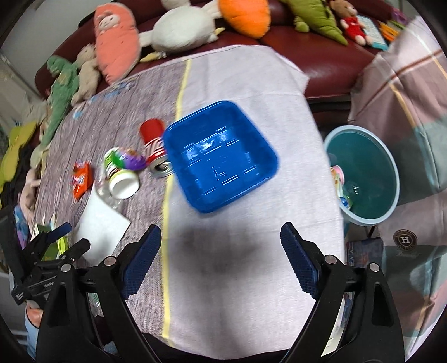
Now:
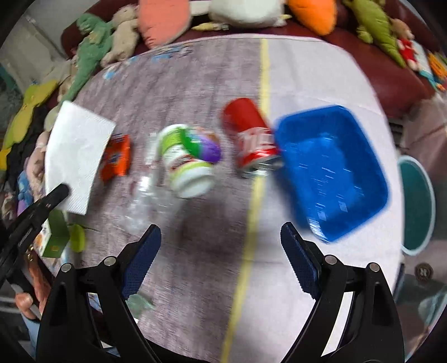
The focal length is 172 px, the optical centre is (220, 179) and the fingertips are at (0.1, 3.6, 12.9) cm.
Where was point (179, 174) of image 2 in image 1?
[110, 182]
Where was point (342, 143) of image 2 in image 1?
[236, 131]
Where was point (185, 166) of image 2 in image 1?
[113, 176]
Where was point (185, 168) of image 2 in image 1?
[112, 177]
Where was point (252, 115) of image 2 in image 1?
[155, 130]
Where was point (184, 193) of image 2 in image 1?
[120, 196]
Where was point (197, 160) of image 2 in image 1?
[119, 171]
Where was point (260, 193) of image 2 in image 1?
[170, 186]
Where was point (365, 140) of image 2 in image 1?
[248, 121]
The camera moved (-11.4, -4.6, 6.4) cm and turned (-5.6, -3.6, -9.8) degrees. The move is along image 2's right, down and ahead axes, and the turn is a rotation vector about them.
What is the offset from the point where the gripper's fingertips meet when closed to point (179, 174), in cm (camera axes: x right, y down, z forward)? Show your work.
Match in image 1: (110, 182)
Lens distortion: too large to triangulate
Estimated depth ~ 18.7 cm
Right of the camera ~ -4.6 cm
Down from the camera ~ -0.6 cm
From the fingertips = (right, down, depth) - fingertips = (-4.6, -0.6, 18.7) - (0.1, 3.6, 12.9) = (-4.7, -4.2, 5.8) cm
Between the fingers? no
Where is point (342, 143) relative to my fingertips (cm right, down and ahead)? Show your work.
Match in image 1: (236, 131)
Lens distortion: too large to triangulate
Estimated depth ~ 19.5 cm
Right of the camera ~ 17.1 cm
Down from the camera ~ -5.1 cm
From the fingertips = (right, down, depth) - fingertips = (17.1, -5.1, 19.5) - (0.1, 3.6, 12.9) = (17.0, -8.7, 6.6) cm
Between the fingers? no
